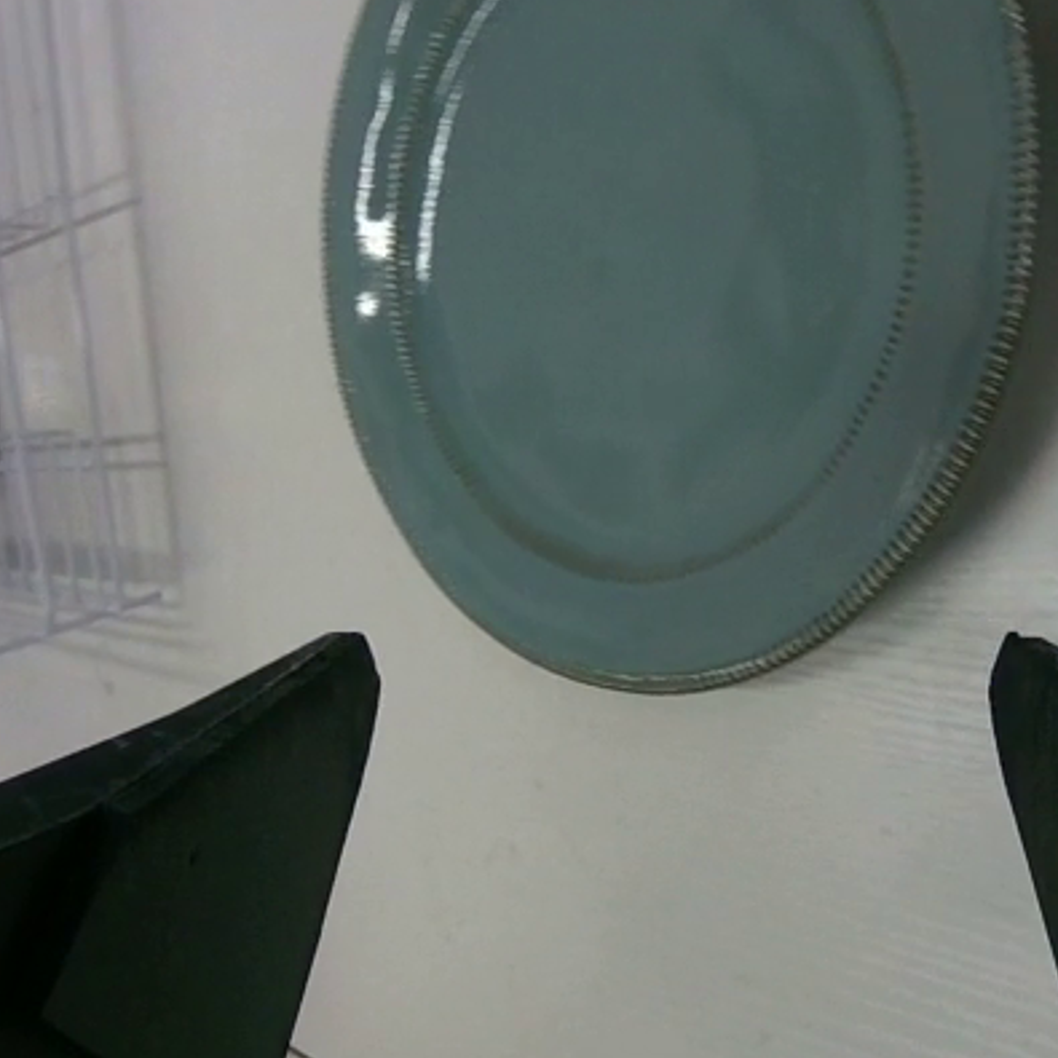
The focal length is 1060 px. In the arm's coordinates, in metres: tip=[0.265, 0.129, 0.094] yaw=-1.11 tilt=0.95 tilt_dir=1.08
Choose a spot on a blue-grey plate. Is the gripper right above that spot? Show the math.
Blue-grey plate: at (681, 199)
Where the gripper would land: (960, 565)
Gap right in the image ≈ -0.060 m
Gap up in the image ≈ 0.078 m
Image right, in the arm's axes = (cos(yaw), sin(yaw)) = (cos(-1.11), sin(-1.11)) = (0.445, -0.896)
Image up, in the arm's axes = (-sin(yaw), cos(yaw)) = (0.896, 0.445)
Move = gap right × image right + gap up × image up = -0.060 × (0.445, -0.896) + 0.078 × (0.896, 0.445) = (0.043, 0.088) m
Target = tip + move = (0.265, 0.129) + (0.043, 0.088) = (0.308, 0.217) m
Distance to move = √(0.043² + 0.088²) = 0.098 m
Lined up (within 0.02 m)? 0.098 ≥ 0.02, so no
